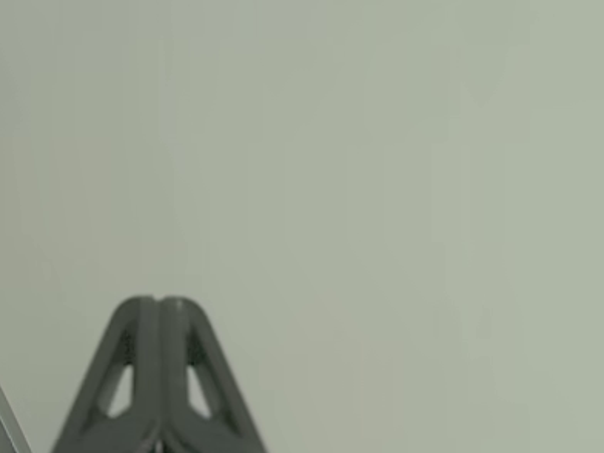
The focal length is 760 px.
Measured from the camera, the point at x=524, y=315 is 70.4 cm away.
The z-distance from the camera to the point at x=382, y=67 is 58.9 cm.
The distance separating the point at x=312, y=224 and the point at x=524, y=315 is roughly 20.3 cm.
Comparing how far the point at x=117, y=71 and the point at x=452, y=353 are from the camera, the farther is the point at x=452, y=353.
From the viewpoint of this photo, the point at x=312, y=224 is 65.8 cm away.
